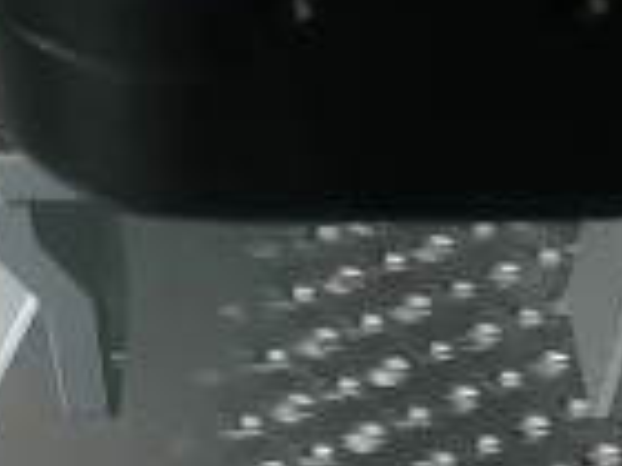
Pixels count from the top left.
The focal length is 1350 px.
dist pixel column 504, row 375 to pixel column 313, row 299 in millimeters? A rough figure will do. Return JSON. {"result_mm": 55}
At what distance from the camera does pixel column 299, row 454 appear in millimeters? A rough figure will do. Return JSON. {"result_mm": 338}
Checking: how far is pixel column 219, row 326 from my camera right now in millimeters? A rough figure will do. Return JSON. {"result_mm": 350}
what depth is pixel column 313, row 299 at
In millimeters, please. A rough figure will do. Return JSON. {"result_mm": 359}
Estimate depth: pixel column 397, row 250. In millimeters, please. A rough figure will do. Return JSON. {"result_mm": 371}
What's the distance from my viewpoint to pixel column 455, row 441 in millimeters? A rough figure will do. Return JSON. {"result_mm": 348}
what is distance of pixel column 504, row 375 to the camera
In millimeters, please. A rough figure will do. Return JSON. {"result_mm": 359}
